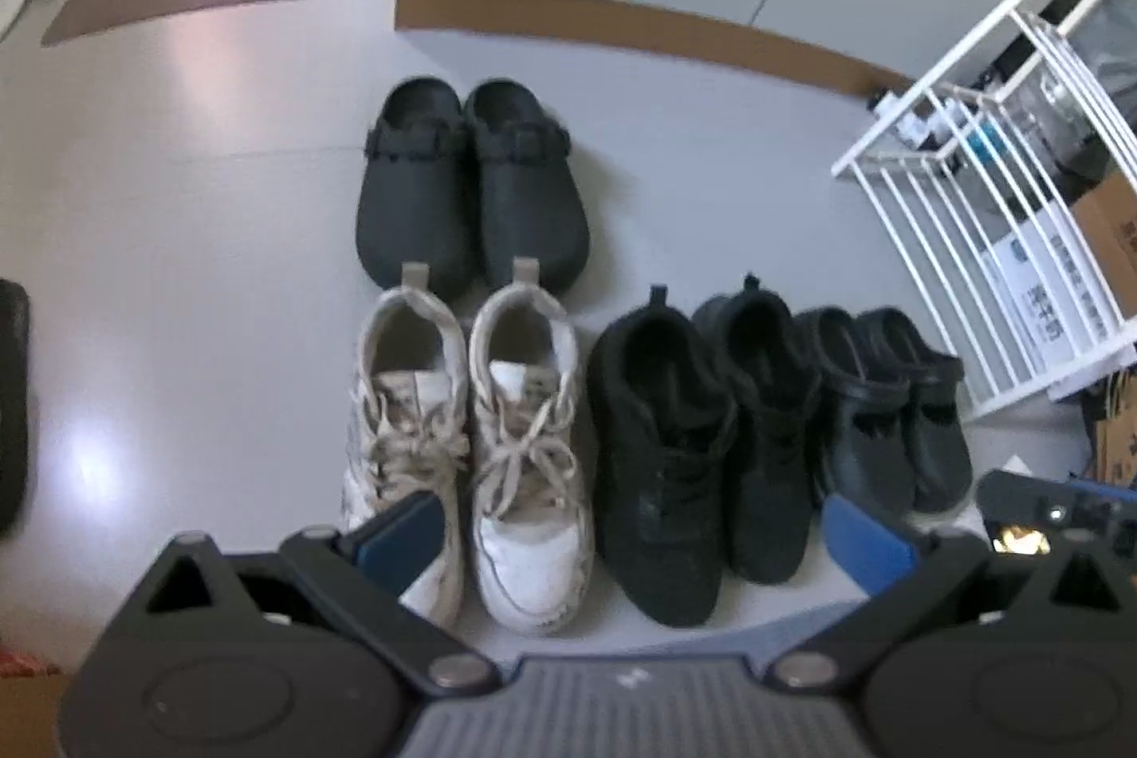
Okay, so there's the black sneaker located at (653, 504). Is the cardboard box located at (1127, 249) closer to the camera than that, or farther? Farther
Horizontally, relative to the cardboard box located at (1127, 249), is the white sneaker located at (533, 523) left or right in the picture? Left
The cardboard box located at (1127, 249) stays put; to reach it, must the white sneaker located at (533, 523) move farther from the camera or closer to it? Farther
Does the black sneaker located at (653, 504) have a width smaller than 20 centimetres? Yep
Horizontally, relative to the cardboard box located at (1127, 249), is the black sneaker located at (653, 504) left or right in the picture? Left
